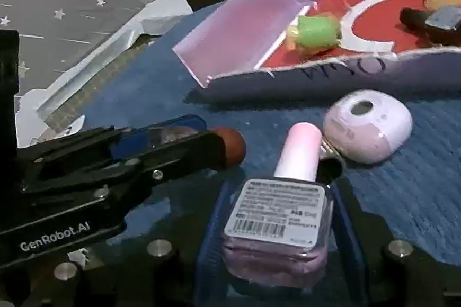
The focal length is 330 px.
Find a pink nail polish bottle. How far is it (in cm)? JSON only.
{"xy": [278, 223], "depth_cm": 9.5}
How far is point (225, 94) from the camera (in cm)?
29.1
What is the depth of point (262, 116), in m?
0.265
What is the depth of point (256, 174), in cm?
21.5
